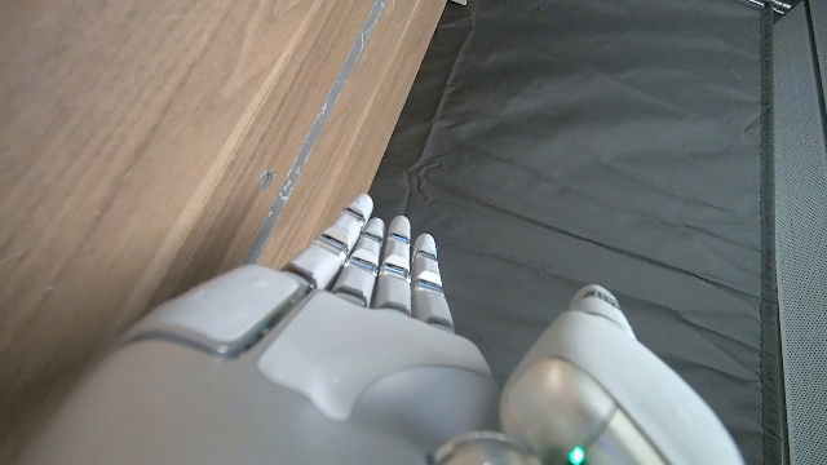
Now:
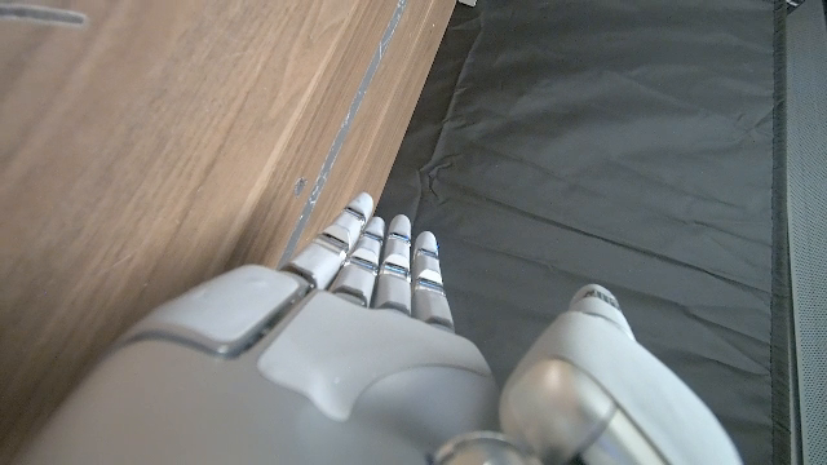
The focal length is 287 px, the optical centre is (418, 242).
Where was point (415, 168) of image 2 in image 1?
[403, 168]
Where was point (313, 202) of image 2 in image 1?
[284, 198]
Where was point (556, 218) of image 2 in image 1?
[547, 221]
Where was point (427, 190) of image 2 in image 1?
[415, 190]
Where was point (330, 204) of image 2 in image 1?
[306, 201]
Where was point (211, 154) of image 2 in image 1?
[142, 134]
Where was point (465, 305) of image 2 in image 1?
[455, 309]
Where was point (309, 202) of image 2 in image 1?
[279, 197]
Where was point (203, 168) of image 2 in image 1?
[131, 150]
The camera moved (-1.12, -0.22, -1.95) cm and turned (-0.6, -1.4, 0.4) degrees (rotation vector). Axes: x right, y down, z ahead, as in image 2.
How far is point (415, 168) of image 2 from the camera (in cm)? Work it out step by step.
Match in image 1: (403, 168)
Lens distortion: small
Without the rotation = (403, 168) rotated by (0.6, 1.4, -0.4) degrees = (409, 165)
Shift in x = 409 − 415 = -6 px, too small to triangulate
Depth by eye ≈ 58.6 cm
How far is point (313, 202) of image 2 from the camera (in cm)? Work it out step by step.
Match in image 1: (284, 198)
Lens distortion: small
Without the rotation = (284, 198) rotated by (0.6, 1.4, -0.4) degrees = (292, 196)
Shift in x = 292 − 313 = -21 px
Pixels from centre = 292 − 418 = -126 px
Depth = (focal length × move right − pixels from centre × move ahead) ÷ shift = (287 × (-1.12) − (-126) × (-1.95)) ÷ (-21) = (-321.44 − 245.7) ÷ (-21) = -567.14 ÷ (-21) = 27.0 cm
